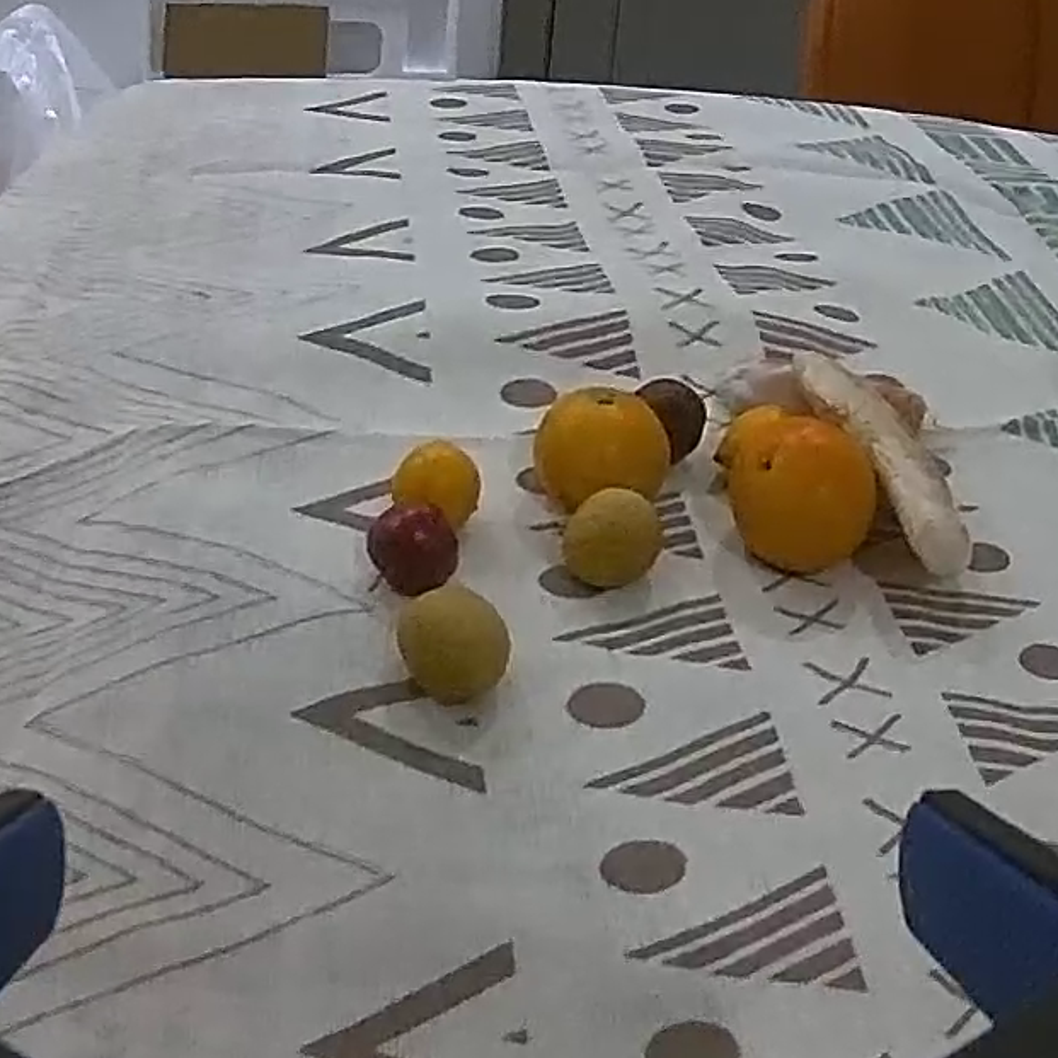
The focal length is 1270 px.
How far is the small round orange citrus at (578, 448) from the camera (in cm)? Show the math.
True span: about 3.8 cm
Opposite edges: (532, 456), (665, 434)
Apparent span = sqrt((665 - 532)^2 + (456 - 434)^2) = 135 px
Depth = focal length * true span / apparent span = 1270 * 3.8 / 135 = 35.7 cm
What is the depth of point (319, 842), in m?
0.262
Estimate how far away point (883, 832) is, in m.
0.271
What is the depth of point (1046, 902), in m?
0.103
